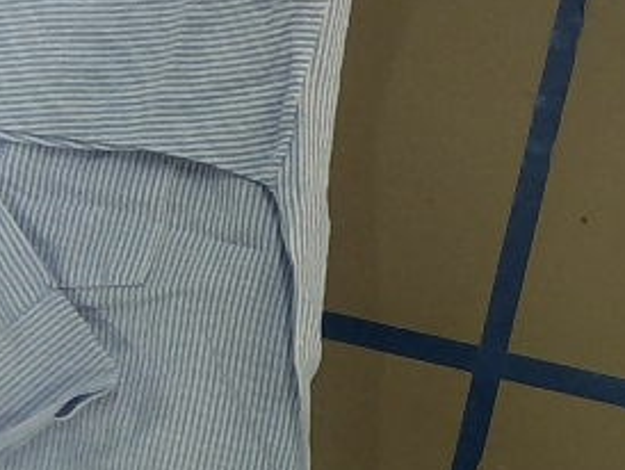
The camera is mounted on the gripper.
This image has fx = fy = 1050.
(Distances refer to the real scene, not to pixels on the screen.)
| distance point (x=575, y=322) to point (x=135, y=293) | 0.157 m. |
| distance point (x=188, y=23) to point (x=429, y=28) | 0.085 m. |
| distance point (x=138, y=446) to point (x=126, y=274) | 0.062 m. |
| estimated depth of point (x=188, y=23) | 0.374 m. |
| point (x=429, y=28) depth value | 0.369 m. |
